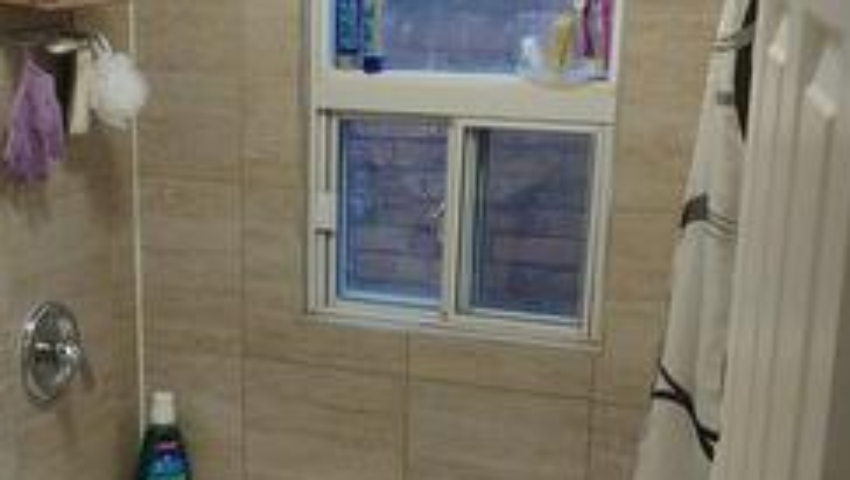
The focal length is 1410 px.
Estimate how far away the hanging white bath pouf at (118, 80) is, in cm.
269.3
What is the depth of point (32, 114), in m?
2.533
